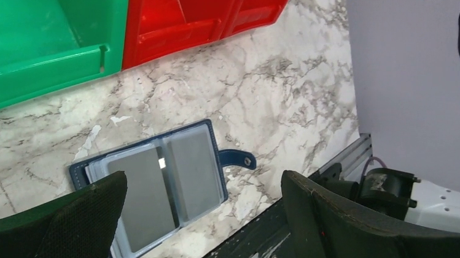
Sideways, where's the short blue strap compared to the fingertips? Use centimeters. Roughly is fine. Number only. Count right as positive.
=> +3
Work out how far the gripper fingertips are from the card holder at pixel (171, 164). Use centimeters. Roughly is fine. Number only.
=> 12
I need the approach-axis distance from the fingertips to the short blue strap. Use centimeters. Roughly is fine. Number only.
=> 11
